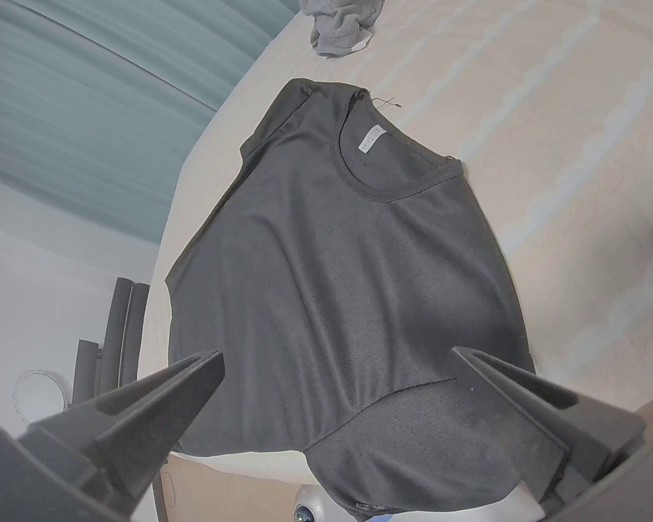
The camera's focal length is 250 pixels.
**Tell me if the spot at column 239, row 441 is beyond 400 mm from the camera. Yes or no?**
no

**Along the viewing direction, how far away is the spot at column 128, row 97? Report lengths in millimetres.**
1113 mm

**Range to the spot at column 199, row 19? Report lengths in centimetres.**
88.1 cm

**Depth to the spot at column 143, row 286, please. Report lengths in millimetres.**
2019 mm

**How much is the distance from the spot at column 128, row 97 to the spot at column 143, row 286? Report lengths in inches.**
64.3 in

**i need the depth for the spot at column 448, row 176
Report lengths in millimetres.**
163 mm

